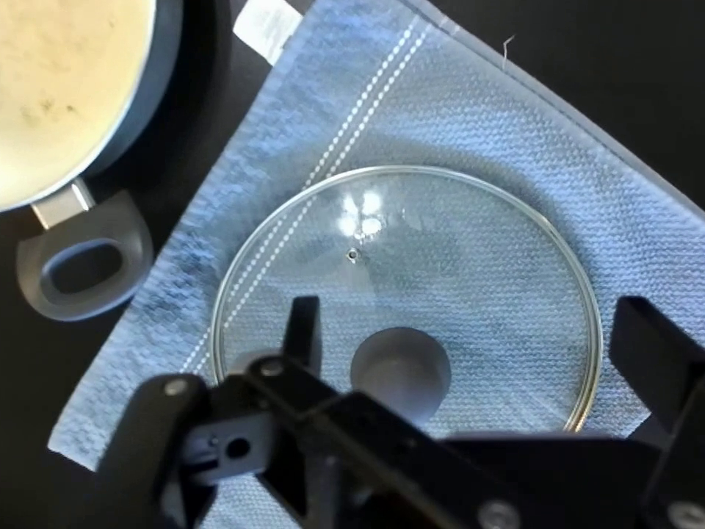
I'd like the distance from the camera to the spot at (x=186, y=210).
0.358 metres
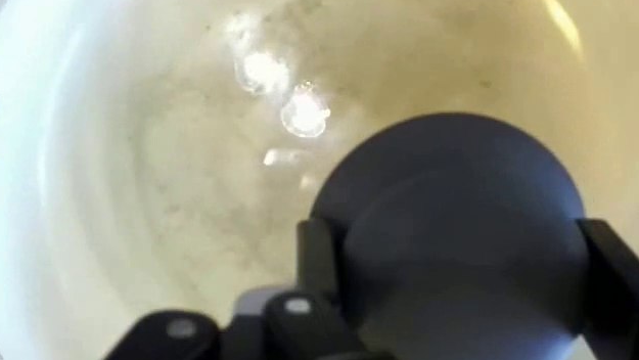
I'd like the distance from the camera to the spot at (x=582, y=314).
0.155 metres
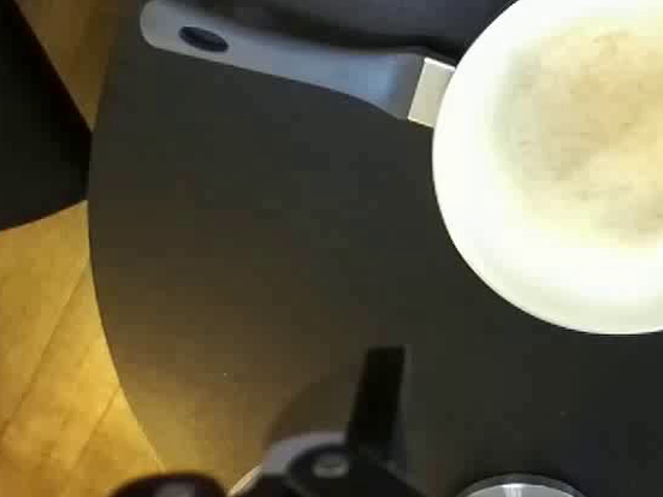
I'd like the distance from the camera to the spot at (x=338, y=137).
0.677 metres
